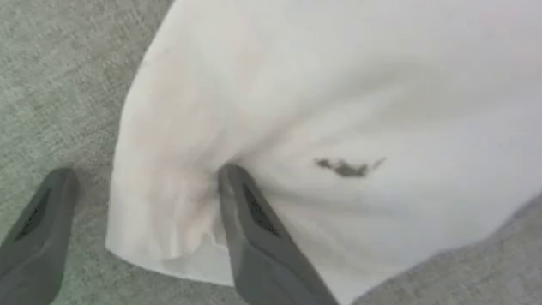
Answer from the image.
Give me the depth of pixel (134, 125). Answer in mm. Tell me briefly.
From where the picture was taken, pixel (134, 125) is about 90 mm away.
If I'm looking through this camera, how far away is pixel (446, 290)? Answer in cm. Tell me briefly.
The camera is separated from pixel (446, 290) by 11.3 cm.
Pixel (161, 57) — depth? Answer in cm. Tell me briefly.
The depth of pixel (161, 57) is 9.1 cm.
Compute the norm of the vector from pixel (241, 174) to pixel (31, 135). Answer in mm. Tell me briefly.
Pixel (241, 174) and pixel (31, 135) sit about 50 mm from each other.
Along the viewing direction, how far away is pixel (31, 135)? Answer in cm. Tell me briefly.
From the lens, pixel (31, 135) is about 8.9 cm away.
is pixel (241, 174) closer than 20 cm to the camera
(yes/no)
Yes.
